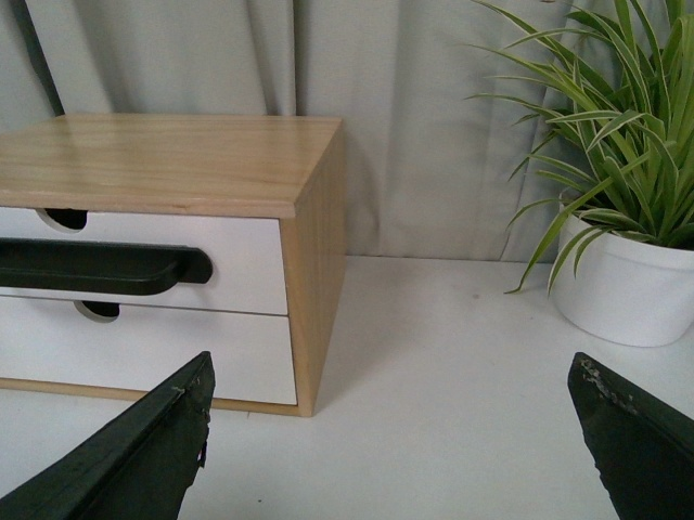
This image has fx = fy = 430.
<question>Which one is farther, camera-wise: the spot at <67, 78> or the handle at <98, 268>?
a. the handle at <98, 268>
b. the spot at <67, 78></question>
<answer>b. the spot at <67, 78></answer>
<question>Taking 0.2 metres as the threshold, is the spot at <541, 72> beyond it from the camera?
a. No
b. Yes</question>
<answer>b. Yes</answer>
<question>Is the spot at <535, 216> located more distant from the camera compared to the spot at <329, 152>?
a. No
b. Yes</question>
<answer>b. Yes</answer>
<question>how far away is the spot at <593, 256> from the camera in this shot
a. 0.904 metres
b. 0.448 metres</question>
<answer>b. 0.448 metres</answer>
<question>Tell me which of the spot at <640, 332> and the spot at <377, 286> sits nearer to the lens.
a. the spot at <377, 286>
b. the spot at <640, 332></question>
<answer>b. the spot at <640, 332></answer>
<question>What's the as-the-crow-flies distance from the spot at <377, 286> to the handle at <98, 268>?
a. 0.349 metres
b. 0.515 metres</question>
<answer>a. 0.349 metres</answer>
